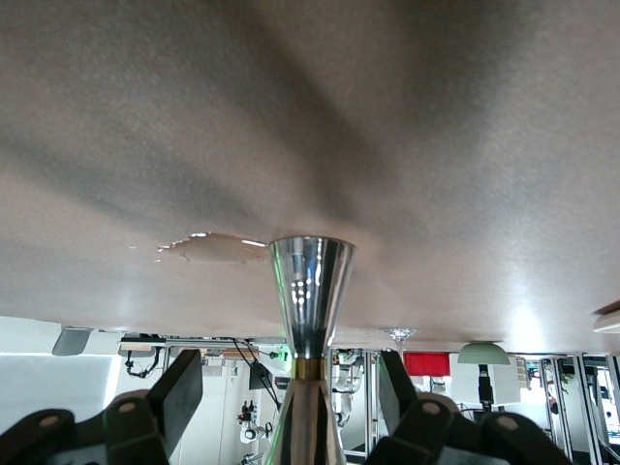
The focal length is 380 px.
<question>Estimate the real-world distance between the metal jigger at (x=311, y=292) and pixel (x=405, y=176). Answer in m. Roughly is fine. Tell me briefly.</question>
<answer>Close to 0.07 meters.</answer>
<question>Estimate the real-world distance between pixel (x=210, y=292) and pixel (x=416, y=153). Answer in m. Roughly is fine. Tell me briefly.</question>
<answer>Close to 0.24 meters.</answer>
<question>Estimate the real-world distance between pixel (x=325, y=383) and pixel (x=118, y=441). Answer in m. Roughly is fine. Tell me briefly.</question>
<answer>Close to 0.08 meters.</answer>
